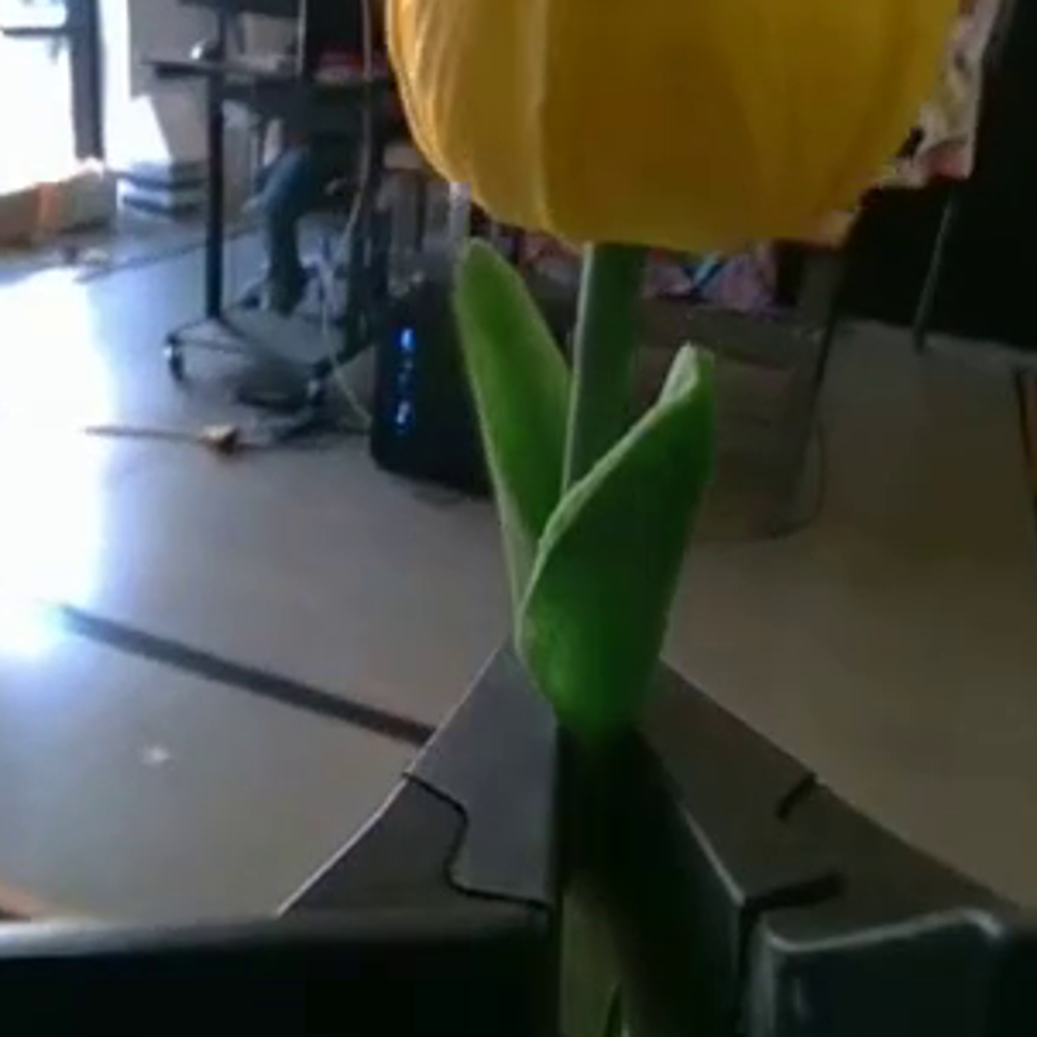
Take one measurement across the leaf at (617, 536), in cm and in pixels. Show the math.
True span ≈ 1.0 cm
Endpoints: (556, 519), (681, 554)
Span in the image = √((681 − 556)² + (554 − 519)²) = 130 px
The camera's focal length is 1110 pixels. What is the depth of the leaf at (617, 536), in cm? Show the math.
Depth = focal length × true span / span in the image = 1110 × 1.0 / 130 = 8.5 cm
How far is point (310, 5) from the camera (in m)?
3.085
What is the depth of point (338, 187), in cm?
391.5
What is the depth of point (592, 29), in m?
0.080
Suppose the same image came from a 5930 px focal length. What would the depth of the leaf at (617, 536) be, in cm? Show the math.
Depth = focal length × true span / span in the image = 5930 × 1.0 / 130 = 45.6 cm
